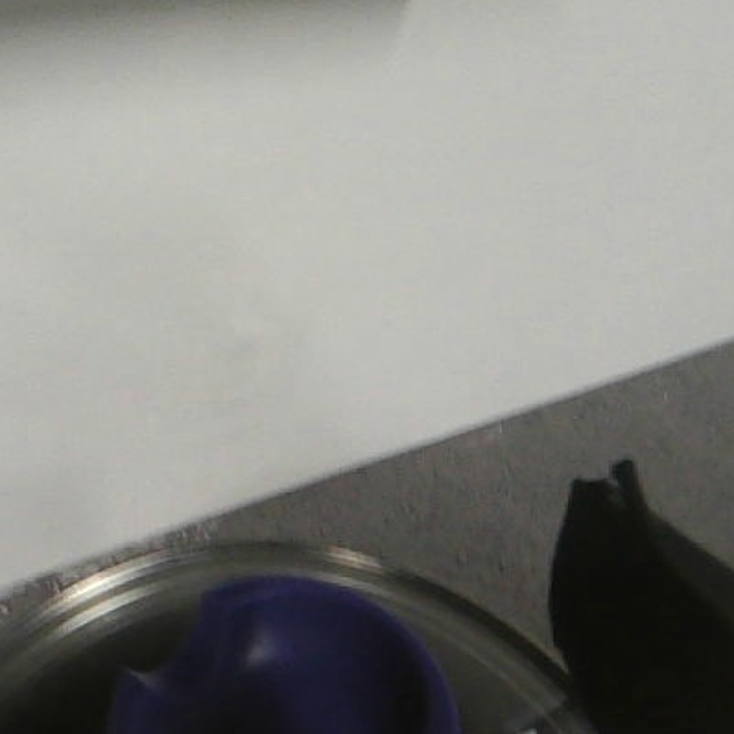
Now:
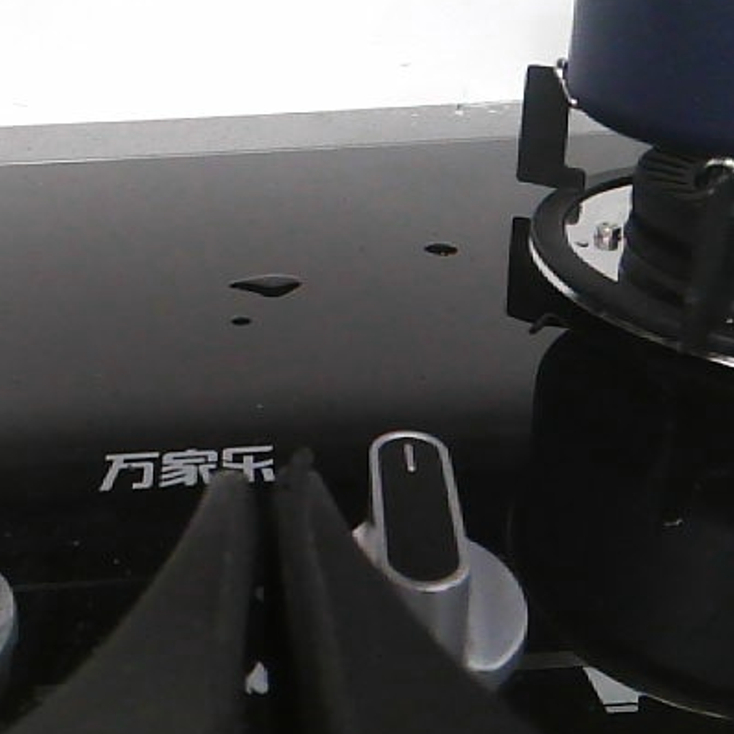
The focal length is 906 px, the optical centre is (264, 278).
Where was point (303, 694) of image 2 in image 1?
on the gripper
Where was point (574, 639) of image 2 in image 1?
out of view
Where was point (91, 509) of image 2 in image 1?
out of view
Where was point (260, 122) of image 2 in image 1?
out of view
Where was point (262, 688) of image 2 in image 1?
on the gripper
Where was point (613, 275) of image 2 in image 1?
out of view
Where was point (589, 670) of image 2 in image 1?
out of view
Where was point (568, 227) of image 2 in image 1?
out of view
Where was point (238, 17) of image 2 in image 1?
out of view
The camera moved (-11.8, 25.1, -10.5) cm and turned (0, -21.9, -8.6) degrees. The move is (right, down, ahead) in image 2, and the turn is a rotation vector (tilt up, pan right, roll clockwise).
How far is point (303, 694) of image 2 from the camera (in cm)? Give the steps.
Same point in image 1: it moves with the camera, so can't triangulate
Depth ≈ 7.7 cm
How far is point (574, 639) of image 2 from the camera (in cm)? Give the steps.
Same point in image 1: out of view, so can't triangulate
Depth ≈ 18.8 cm
